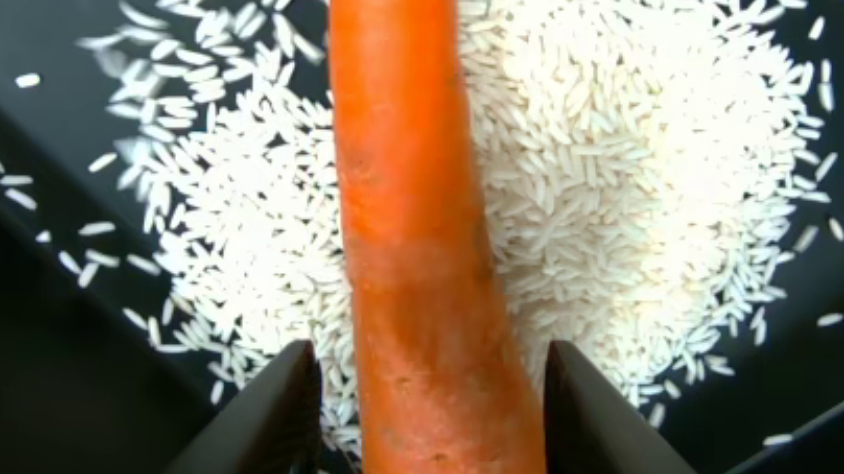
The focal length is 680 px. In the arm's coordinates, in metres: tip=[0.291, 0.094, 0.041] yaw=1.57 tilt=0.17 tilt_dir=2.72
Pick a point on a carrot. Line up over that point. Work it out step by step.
Carrot: at (452, 416)
Where the gripper would land: (424, 304)
Offset right in the image ≈ 0.004 m
Offset up in the image ≈ -0.021 m
Image right, in the arm's axes = (cos(yaw), sin(yaw)) = (cos(1.57), sin(1.57)) = (0.001, 1.000)
Image up, in the arm's axes = (-sin(yaw), cos(yaw)) = (-1.000, 0.001)
Move = offset right * image right + offset up * image up = 0.004 * (0.001, 1.000) + (-0.021) * (-1.000, 0.001) = (0.021, 0.004) m
New position = tip + move = (0.291, 0.094) + (0.021, 0.004) = (0.312, 0.098) m
Distance to move = sqrt(0.021^2 + 0.004^2) = 0.021 m
Lined up already (within 0.02 m)? 0.021 >= 0.02, so no
